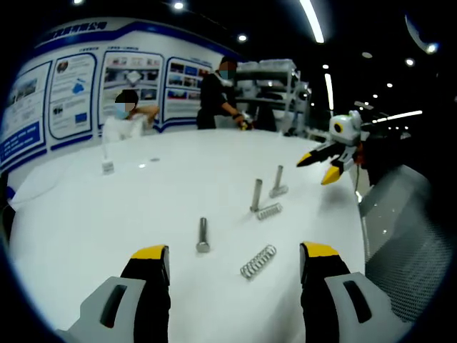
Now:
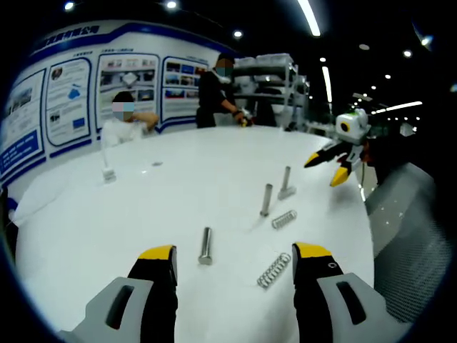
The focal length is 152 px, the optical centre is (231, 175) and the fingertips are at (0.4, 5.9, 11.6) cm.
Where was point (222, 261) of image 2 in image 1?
[217, 250]
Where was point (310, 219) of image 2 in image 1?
[301, 217]
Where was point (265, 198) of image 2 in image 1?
[255, 193]
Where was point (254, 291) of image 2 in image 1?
[240, 282]
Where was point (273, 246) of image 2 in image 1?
[264, 241]
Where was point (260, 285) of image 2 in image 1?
[244, 275]
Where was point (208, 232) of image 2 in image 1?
[203, 222]
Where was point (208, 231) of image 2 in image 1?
[203, 221]
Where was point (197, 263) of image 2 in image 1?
[195, 250]
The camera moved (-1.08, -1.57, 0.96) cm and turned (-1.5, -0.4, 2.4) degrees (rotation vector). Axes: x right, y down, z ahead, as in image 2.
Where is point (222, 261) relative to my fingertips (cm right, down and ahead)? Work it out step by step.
Match in image 1: (217, 250)
Lens distortion: too large to triangulate
Depth: about 16.6 cm
Right of the camera: about -1.1 cm
Down from the camera: about 10.7 cm
Offset = (right, down, depth) - fingertips = (-1.1, 10.7, 16.6) - (0.4, 5.9, 11.6) = (-1.5, 4.8, 5.0) cm
Between the fingers? no
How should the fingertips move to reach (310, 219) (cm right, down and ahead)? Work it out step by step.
Match in image 1: (301, 217)
Lens distortion: too large to triangulate
Depth: about 23.9 cm
Right of the camera: about 14.2 cm
Down from the camera: about 8.0 cm
Offset = (right, down, depth) - fingertips = (14.2, 8.0, 23.9) - (0.4, 5.9, 11.6) = (13.8, 2.1, 12.3) cm
Between the fingers? no
